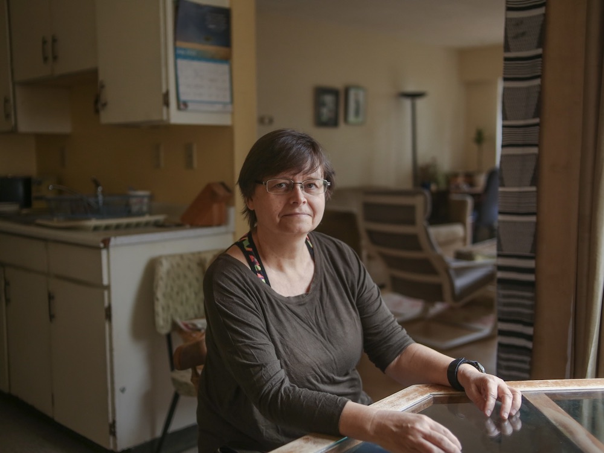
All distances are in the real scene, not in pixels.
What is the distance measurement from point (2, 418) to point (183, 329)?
1.24 metres

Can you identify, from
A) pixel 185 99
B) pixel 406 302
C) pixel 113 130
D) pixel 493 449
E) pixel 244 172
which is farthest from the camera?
pixel 406 302

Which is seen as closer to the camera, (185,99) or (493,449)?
(493,449)

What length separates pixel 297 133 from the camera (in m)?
1.40

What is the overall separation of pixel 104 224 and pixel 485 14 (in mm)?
4498

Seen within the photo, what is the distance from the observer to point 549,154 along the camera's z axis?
6.08 ft

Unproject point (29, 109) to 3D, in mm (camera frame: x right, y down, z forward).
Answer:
(-1563, -673, 3488)

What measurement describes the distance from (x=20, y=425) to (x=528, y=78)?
2.53 m

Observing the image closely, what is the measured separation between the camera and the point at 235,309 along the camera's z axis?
1283 millimetres

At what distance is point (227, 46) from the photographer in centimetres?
253

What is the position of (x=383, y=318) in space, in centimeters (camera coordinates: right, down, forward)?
(20, 23, 153)

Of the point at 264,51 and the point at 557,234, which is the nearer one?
the point at 557,234

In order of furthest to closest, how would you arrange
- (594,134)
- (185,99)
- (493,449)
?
(185,99), (594,134), (493,449)

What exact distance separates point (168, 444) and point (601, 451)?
6.04ft

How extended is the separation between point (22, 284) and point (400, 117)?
516 centimetres

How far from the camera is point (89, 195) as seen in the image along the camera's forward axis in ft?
8.99

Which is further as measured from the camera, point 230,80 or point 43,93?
point 43,93

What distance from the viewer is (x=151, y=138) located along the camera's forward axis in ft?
9.85

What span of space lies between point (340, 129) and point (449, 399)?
5189 millimetres

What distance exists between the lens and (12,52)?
3.38 m

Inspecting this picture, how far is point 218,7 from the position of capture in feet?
8.20

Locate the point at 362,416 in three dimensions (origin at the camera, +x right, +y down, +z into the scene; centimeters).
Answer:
(11, 34, 108)

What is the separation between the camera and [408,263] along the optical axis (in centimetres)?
385
